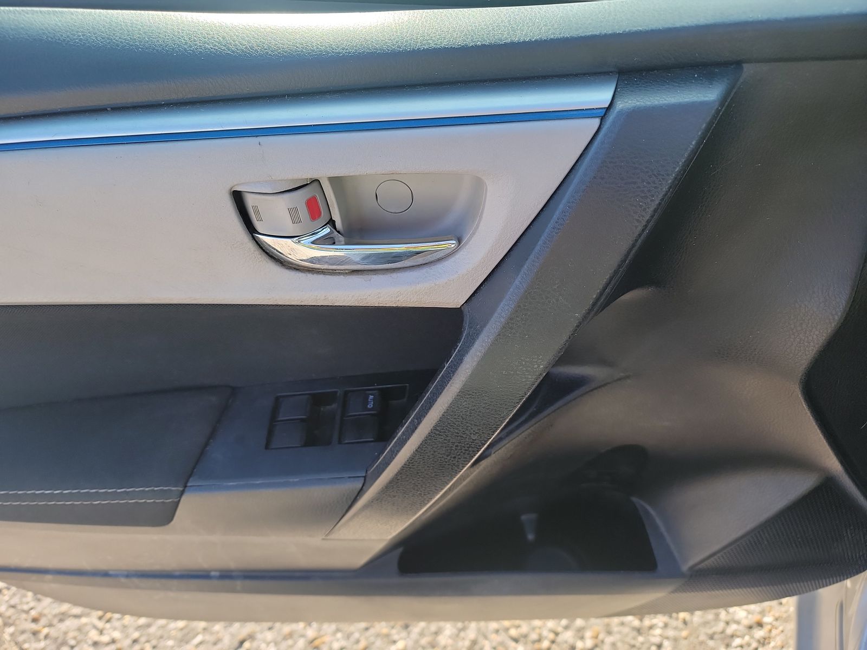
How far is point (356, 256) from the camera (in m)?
0.373
